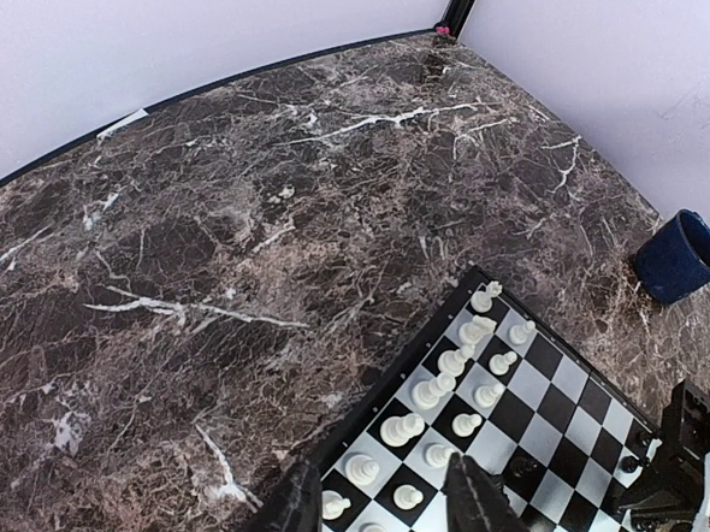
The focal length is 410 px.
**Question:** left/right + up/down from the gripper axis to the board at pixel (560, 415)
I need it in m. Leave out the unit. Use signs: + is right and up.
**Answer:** (+0.143, -0.144)

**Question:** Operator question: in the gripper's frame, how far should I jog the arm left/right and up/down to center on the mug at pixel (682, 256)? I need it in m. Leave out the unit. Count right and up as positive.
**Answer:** (+0.331, -0.059)

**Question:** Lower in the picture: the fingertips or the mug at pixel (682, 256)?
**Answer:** The fingertips.

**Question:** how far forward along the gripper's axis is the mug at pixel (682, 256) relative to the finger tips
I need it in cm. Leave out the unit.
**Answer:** 27.2

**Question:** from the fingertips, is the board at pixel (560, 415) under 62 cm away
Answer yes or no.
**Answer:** Yes.

